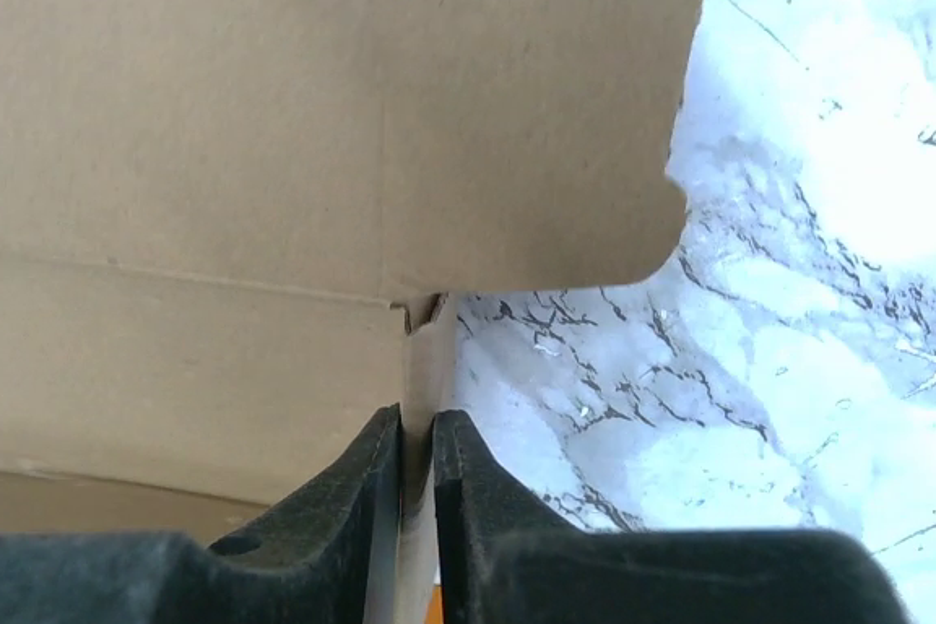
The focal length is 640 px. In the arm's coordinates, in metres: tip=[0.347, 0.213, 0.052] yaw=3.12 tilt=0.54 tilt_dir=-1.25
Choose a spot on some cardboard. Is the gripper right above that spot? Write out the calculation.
Cardboard: at (462, 117)
Going straight down, the gripper lands at: (419, 417)
Gap right in the picture ≈ 0.012 m
Gap up in the picture ≈ 0.067 m
Picture right, in the arm's axes = (cos(yaw), sin(yaw)) = (cos(3.12), sin(3.12)) = (-1.000, 0.022)
Picture up, in the arm's axes = (-sin(yaw), cos(yaw)) = (-0.022, -1.000)
Move = gap right · picture right + gap up · picture up = 0.012 · (-1.000, 0.022) + 0.067 · (-0.022, -1.000) = (-0.013, -0.067) m
Target = tip + move = (0.347, 0.213) + (-0.013, -0.067) = (0.334, 0.146) m
Length of the move = √((-0.013)² + (-0.067)²) = 0.068 m
Lined up (within 0.02 m)? 0.068 ≥ 0.02, so no
